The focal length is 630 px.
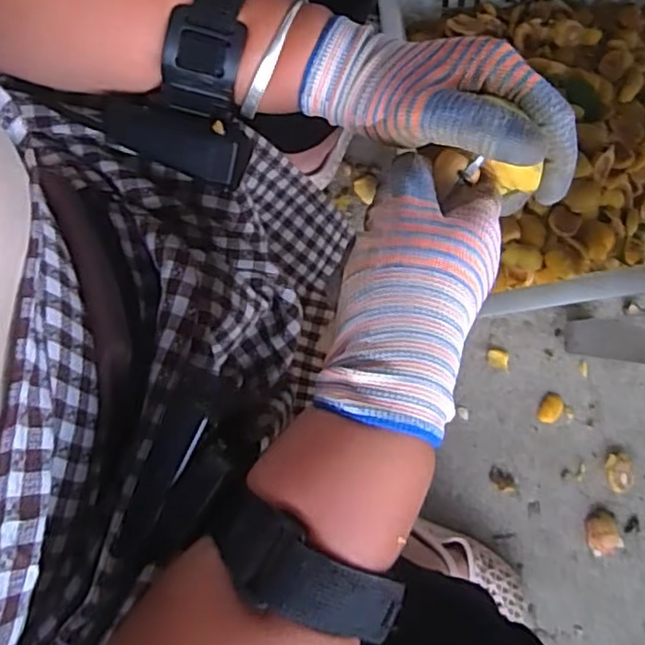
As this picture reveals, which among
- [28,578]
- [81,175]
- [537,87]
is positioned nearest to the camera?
[28,578]

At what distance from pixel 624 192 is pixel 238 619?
0.55 metres

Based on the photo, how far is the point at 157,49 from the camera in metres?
0.30

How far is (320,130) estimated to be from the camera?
68.6cm

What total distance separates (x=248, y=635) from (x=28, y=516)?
0.263ft

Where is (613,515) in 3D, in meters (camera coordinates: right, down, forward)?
(0.330, 0.209, 0.721)

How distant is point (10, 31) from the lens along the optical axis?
0.29 meters

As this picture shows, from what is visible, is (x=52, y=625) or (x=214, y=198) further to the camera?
(x=214, y=198)

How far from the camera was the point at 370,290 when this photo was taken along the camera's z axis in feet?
0.83

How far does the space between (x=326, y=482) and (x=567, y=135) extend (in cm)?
18.6

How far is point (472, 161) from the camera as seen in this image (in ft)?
0.96

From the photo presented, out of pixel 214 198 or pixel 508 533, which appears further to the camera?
pixel 508 533

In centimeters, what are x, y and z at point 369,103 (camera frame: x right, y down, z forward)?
(2.4, -10.8, 29.2)

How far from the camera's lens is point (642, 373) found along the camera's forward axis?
72.3 cm

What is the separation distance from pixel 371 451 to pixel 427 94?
15.5 centimetres

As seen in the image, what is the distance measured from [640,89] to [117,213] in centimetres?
57.5

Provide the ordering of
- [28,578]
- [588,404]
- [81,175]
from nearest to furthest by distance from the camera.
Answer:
[28,578]
[81,175]
[588,404]

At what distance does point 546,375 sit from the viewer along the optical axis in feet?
2.41

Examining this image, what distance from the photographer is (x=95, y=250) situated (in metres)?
0.33

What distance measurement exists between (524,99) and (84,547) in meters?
0.28

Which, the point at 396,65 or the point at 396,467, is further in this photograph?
the point at 396,65

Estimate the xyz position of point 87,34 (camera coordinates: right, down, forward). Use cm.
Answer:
(-11.0, -13.8, 29.5)

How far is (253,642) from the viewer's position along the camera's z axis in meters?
0.24
